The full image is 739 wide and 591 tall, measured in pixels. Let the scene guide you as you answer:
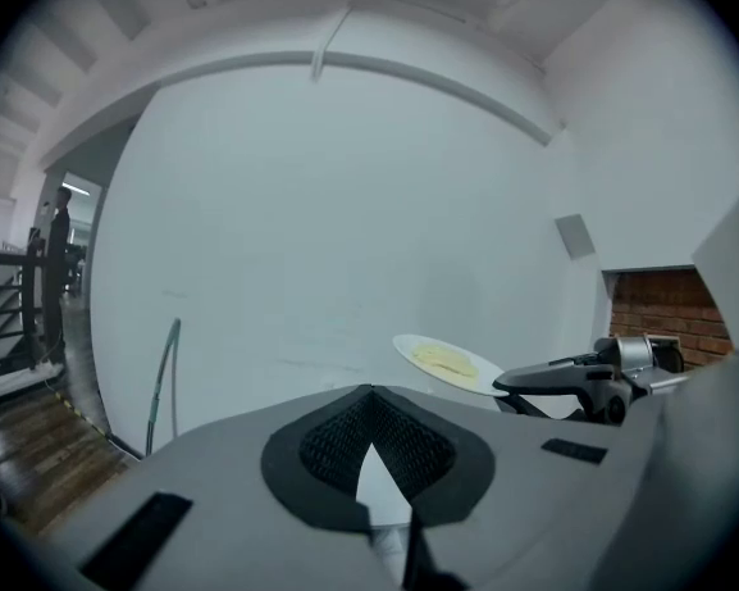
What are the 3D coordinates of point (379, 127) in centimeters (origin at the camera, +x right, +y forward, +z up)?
(3.7, 55.4, 59.4)

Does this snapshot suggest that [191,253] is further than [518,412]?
Yes

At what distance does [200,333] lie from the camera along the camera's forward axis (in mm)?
512

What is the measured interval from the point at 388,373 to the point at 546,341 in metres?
0.736

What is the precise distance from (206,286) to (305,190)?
0.439m

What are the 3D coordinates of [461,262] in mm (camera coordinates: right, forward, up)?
(309, 607, 111)

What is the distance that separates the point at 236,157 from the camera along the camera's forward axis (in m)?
0.499

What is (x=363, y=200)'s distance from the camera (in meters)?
0.561

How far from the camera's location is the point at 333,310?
22.23 inches

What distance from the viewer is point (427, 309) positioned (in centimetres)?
59.8

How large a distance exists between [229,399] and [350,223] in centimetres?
70.8

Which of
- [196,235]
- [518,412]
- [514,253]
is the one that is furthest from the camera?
[514,253]

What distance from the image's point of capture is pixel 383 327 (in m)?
0.584

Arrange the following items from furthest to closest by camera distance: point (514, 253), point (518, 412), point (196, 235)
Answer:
1. point (514, 253)
2. point (196, 235)
3. point (518, 412)

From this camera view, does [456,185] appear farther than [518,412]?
Yes

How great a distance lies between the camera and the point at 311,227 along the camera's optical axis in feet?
1.790

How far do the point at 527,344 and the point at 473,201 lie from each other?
608 mm

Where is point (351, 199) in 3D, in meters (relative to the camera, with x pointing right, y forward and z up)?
(-0.055, 0.556, 0.296)

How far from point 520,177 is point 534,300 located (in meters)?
0.535

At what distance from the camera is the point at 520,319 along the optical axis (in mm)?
651

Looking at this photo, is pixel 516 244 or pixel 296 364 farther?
pixel 516 244

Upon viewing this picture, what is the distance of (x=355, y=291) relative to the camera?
57.0 centimetres

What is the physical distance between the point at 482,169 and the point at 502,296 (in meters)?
0.495
